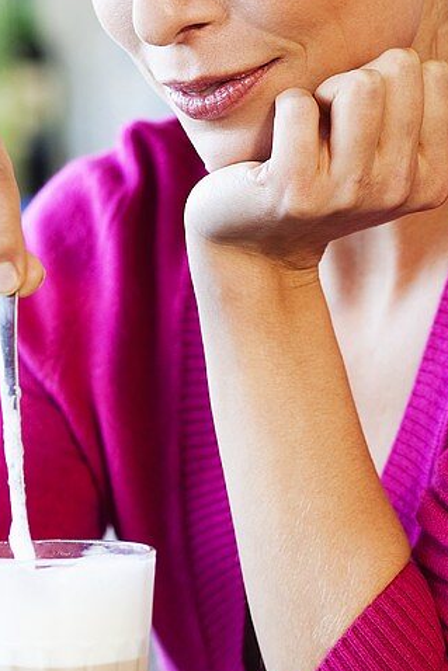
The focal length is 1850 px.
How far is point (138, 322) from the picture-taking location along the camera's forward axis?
4.98ft

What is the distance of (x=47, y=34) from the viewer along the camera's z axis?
123 inches

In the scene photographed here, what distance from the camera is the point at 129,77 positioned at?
312 centimetres

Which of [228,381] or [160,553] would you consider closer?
[228,381]

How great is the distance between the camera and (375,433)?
142 cm

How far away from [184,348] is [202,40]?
1.20 feet

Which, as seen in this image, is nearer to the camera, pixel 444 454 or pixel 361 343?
pixel 444 454

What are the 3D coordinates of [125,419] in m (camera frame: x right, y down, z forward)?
(-0.08, 0.07, 1.50)

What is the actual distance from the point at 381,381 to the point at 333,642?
38cm

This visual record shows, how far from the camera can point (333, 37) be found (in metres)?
1.22

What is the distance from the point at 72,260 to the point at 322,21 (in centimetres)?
43

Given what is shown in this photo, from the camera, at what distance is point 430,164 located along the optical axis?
1.17m

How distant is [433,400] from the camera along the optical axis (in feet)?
4.33

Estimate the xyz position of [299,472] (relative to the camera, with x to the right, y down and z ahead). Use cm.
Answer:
(4, 8, 110)

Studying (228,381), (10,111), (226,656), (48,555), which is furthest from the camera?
(10,111)

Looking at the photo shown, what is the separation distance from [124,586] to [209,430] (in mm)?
576

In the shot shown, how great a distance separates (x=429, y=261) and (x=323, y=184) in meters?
0.35

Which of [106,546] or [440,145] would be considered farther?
[440,145]

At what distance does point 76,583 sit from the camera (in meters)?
0.89

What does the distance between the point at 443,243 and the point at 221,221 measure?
0.36 meters

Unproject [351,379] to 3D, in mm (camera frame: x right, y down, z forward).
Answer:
(101, 35, 1466)

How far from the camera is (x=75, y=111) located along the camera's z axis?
124 inches

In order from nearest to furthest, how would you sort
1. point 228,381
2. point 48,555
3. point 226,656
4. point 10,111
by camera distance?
point 48,555, point 228,381, point 226,656, point 10,111
